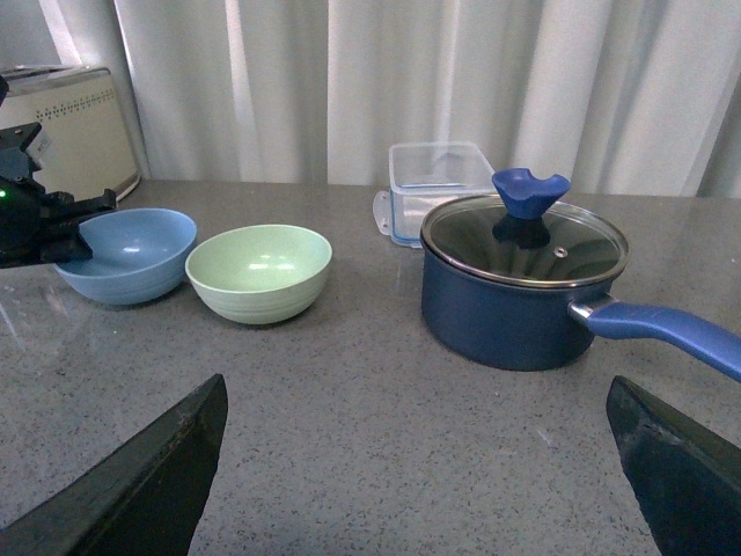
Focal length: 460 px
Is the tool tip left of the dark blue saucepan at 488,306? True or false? true
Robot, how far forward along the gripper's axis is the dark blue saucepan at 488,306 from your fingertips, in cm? 22.3 cm
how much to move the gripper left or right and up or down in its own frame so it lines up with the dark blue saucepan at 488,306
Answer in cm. 8.1 cm right; 12.3 cm down
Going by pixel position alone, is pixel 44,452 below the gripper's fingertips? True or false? true
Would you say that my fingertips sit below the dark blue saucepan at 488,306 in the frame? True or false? true
